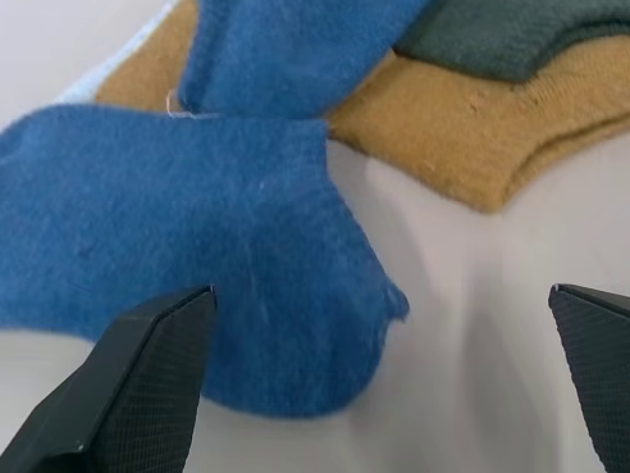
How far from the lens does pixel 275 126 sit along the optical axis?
153mm

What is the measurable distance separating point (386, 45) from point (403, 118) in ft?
0.087

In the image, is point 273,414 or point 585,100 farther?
point 585,100

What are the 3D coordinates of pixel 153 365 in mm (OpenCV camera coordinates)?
(-23, 18, 71)

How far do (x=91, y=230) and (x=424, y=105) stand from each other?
106 millimetres

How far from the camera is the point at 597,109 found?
0.150 meters

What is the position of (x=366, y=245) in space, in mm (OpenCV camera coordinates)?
(13, 2, 131)

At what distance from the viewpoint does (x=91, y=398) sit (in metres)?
0.063

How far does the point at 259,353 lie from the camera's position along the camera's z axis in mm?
121

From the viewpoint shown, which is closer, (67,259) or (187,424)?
(187,424)

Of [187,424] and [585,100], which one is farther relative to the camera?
[585,100]

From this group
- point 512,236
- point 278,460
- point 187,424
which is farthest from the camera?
point 512,236

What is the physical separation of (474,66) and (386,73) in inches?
1.14

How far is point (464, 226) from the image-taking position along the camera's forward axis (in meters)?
0.141

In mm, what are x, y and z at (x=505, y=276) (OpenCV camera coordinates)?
(50, 10, 130)

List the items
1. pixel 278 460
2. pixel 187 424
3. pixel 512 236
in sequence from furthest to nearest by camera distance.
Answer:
pixel 512 236 → pixel 278 460 → pixel 187 424

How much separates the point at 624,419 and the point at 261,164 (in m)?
0.107

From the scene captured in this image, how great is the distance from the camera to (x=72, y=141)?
16.3 centimetres

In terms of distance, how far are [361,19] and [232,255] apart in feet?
0.299

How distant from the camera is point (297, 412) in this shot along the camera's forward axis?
0.375 feet

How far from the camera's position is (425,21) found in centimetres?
17.5

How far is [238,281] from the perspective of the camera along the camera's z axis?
0.128 meters

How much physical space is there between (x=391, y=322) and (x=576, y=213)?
6.1cm
